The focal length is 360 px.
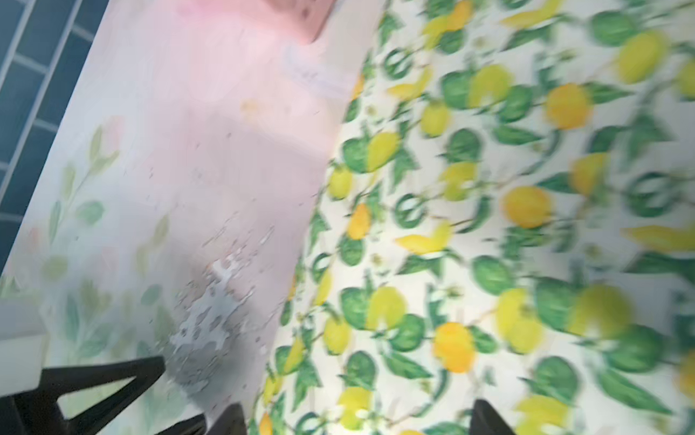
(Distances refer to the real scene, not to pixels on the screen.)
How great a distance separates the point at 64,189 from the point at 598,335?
1.678 ft

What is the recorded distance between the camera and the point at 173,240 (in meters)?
0.327

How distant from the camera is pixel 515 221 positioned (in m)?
0.184

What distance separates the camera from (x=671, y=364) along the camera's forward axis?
14.9cm

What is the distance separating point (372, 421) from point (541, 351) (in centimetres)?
9.3

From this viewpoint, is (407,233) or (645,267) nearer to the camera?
(645,267)

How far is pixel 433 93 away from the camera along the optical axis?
21.7 centimetres

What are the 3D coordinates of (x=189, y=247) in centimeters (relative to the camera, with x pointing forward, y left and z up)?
(31.7, 13.6, -2.5)

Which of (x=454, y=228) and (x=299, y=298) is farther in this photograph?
(x=299, y=298)

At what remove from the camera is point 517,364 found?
173mm

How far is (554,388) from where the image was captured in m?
0.165

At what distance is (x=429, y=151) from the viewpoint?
0.210 meters

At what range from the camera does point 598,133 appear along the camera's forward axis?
17.5 cm

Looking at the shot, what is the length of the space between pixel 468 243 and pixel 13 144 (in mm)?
571

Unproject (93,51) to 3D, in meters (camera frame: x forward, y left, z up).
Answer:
(0.440, 0.306, 0.187)

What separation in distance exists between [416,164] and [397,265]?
0.055 m

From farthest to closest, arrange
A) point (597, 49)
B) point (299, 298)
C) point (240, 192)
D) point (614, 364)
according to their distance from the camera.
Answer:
point (240, 192) > point (299, 298) > point (597, 49) > point (614, 364)

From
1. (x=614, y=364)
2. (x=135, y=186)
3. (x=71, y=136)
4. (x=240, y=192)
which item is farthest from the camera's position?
(x=71, y=136)

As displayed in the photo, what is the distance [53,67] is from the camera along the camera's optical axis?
1.543ft

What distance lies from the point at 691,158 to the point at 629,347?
82mm

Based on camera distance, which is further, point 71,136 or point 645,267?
point 71,136

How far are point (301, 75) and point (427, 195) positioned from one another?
149 mm

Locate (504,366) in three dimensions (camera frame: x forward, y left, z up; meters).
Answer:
(0.175, -0.076, -0.067)
